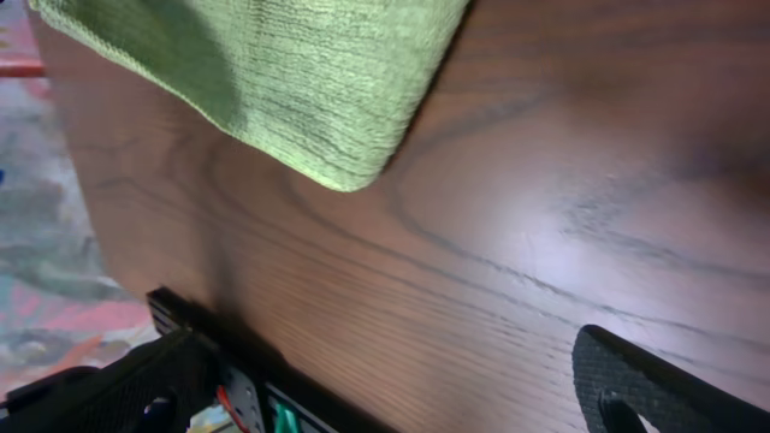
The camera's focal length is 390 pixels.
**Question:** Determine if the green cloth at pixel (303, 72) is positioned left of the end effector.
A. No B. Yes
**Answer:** B

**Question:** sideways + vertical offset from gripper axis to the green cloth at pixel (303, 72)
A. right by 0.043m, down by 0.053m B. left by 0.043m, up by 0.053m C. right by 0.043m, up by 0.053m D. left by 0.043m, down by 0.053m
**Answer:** B

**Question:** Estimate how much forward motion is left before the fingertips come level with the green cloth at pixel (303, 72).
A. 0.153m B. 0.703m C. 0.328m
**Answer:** A

